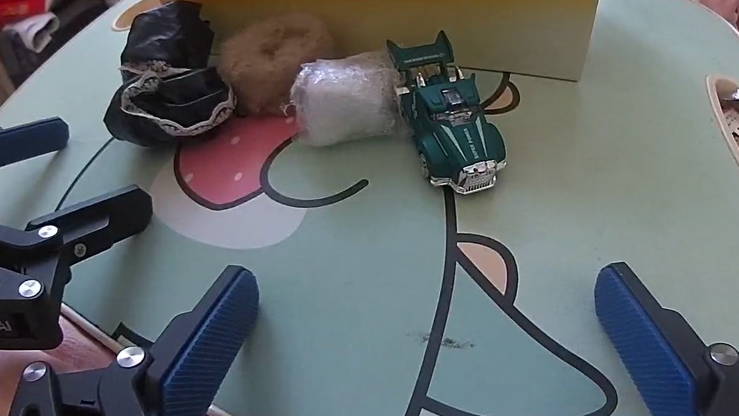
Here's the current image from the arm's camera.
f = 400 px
1. A person facing the same way as the camera: which side of the wrapped roll is the toy car on for them, right or left?
a. right
b. left
a.
2. If I tell you to grab whichever is farther right in the image, which do you take, the wrapped roll or the toy car?
a. the toy car
b. the wrapped roll
a.
